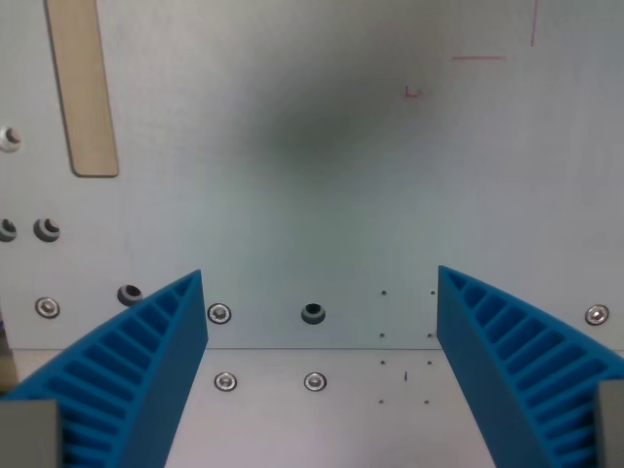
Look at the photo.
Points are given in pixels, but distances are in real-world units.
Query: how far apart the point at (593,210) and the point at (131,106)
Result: 32.2 cm.
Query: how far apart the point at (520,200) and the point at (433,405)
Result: 17.9 cm.
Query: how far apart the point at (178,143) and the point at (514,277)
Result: 25.7 cm.
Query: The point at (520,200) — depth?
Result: 41.1 cm.
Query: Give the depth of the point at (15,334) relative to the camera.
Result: 45.2 cm.
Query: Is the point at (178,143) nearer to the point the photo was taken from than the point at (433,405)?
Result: Yes.
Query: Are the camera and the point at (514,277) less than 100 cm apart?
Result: Yes.
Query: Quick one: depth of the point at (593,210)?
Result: 41.5 cm.
